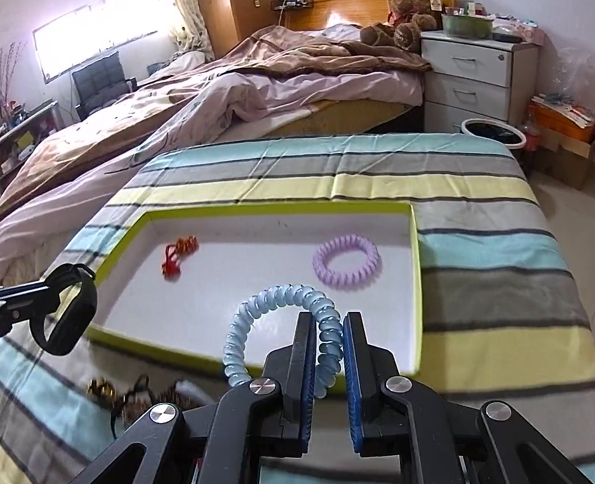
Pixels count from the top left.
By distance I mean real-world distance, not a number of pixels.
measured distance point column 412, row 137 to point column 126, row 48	2979 mm
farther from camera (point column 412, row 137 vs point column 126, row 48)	Point column 126, row 48
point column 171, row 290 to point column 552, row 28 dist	1686 mm
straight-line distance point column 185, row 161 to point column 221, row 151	65 mm
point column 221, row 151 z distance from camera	501 mm
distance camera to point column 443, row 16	937 mm
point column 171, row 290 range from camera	278 mm
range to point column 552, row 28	852 mm
